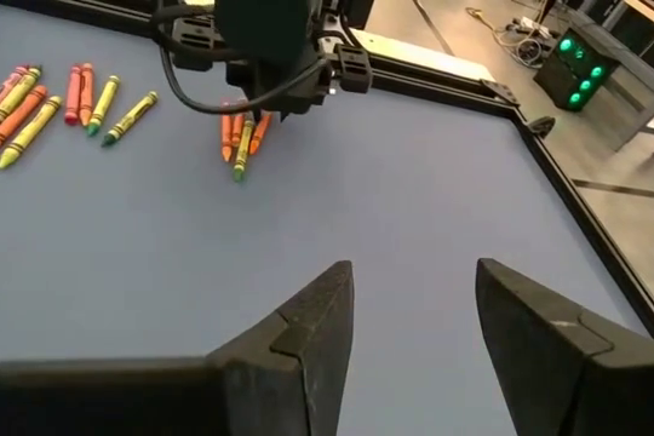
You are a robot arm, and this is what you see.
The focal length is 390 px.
end effector tip to the orange crayon at (10, 122) distance (m)	0.374
